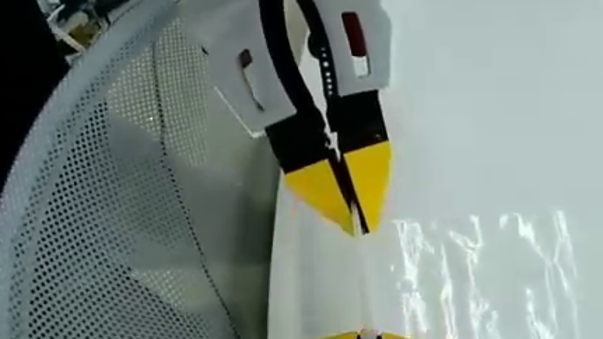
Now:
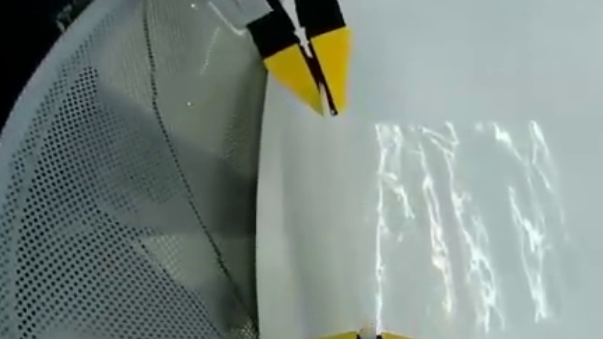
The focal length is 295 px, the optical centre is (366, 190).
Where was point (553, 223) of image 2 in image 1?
[565, 323]
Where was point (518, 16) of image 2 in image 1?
[547, 74]
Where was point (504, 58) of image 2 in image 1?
[533, 131]
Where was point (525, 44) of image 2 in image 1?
[554, 111]
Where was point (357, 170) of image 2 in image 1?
[375, 275]
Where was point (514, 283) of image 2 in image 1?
out of view
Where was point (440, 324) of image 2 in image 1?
out of view
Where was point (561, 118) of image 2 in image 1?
[586, 202]
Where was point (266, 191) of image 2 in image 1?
[280, 292]
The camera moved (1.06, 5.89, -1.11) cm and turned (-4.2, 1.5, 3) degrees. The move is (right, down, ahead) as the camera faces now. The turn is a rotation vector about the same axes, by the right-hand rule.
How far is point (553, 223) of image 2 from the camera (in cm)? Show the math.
Match in image 1: (565, 323)
Lens distortion: too large to triangulate
Depth by eye ≈ 20.2 cm
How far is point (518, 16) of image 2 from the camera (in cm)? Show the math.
Match in image 1: (547, 74)
Lens distortion: too large to triangulate
Depth by eye ≈ 33.8 cm
